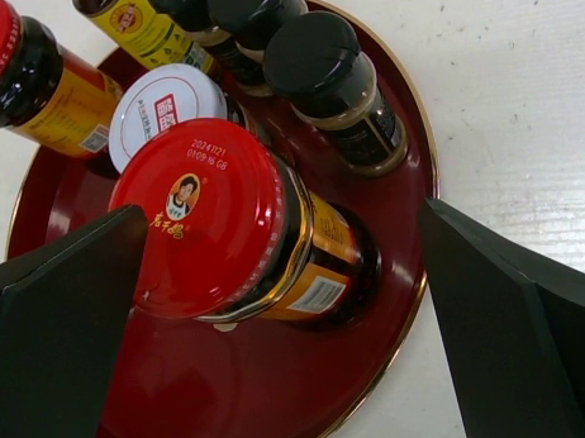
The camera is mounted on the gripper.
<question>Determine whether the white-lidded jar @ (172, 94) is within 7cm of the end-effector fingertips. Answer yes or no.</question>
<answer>no</answer>
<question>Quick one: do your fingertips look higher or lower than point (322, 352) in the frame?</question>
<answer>higher</answer>
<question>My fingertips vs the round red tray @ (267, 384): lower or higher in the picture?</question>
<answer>higher</answer>
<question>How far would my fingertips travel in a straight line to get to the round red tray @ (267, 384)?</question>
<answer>15.8cm</answer>
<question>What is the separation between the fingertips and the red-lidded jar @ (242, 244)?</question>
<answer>1.5cm</answer>
